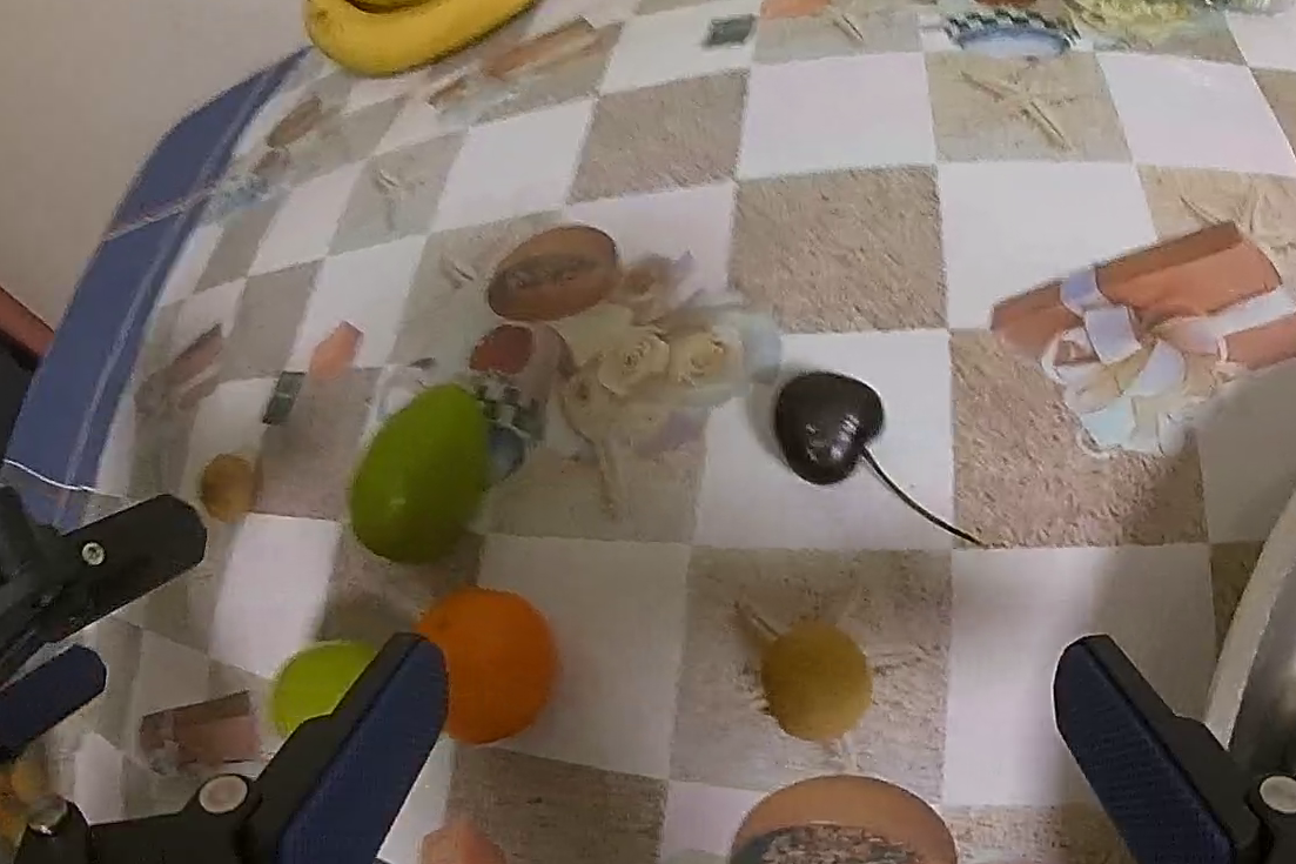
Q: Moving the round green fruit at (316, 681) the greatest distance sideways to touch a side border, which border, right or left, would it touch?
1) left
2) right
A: 2
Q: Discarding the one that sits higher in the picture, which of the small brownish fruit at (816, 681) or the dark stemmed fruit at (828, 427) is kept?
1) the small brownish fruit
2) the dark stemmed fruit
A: 1
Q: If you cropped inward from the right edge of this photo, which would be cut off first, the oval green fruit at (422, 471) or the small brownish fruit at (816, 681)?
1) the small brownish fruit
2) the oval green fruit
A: 1
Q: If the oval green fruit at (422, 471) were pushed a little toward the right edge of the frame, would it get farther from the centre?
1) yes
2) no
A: 2
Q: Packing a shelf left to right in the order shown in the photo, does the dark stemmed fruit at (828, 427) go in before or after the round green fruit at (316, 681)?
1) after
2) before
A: 1
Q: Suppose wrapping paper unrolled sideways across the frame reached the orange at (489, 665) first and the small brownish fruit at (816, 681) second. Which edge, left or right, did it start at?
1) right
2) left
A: 2
